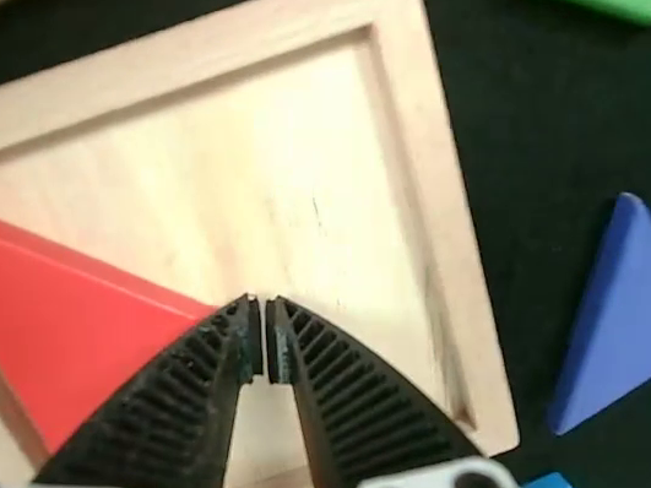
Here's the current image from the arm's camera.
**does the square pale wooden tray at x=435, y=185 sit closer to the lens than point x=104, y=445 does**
no

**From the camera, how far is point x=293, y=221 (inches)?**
That's 5.0 inches.

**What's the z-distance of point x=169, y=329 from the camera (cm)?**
Around 12.5 centimetres.

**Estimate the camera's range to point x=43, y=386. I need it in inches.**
The camera is 5.0 inches from point x=43, y=386.

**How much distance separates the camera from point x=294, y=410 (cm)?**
The camera is 14.5 centimetres from point x=294, y=410.

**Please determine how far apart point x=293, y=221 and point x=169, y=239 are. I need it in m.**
Estimated: 0.028 metres.

